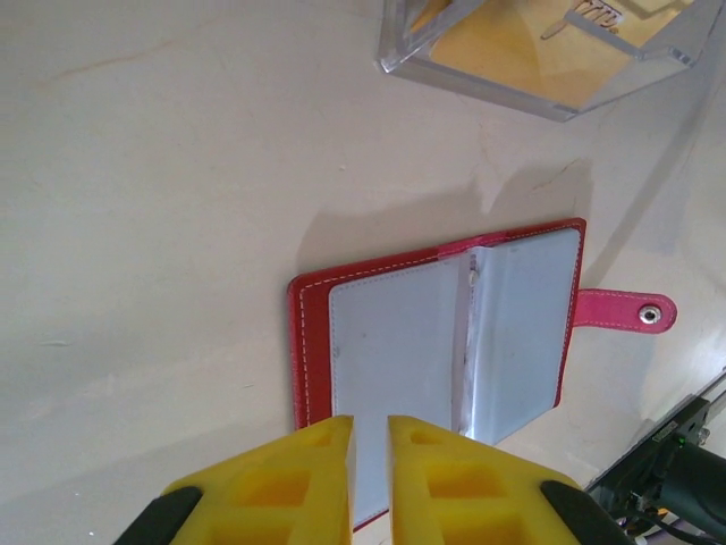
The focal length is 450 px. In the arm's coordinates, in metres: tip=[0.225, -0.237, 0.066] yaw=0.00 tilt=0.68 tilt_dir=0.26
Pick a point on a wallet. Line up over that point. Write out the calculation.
Wallet: at (447, 335)
Going straight down, the gripper lands at: (267, 356)
Offset right in the picture ≈ 0.067 m
Offset up in the picture ≈ -0.009 m (measured parallel to the ground, though from here the point appears above the landing spot)
Picture right, in the arm's axes = (cos(yaw), sin(yaw)) = (cos(0.00), sin(0.00)) = (1.000, 0.000)
Picture up, in the arm's axes = (-sin(yaw), cos(yaw)) = (0.000, 1.000)
Move = offset right · picture right + offset up · picture up = 0.067 · (1.000, 0.000) + (-0.009) · (0.000, 1.000) = (0.067, -0.009) m
Target = tip + move = (0.225, -0.237) + (0.067, -0.009) = (0.292, -0.246) m
Length of the move = √(0.067² + (-0.009)²) = 0.068 m
Lined up already (within 0.02 m)? 0.068 ≥ 0.02, so no
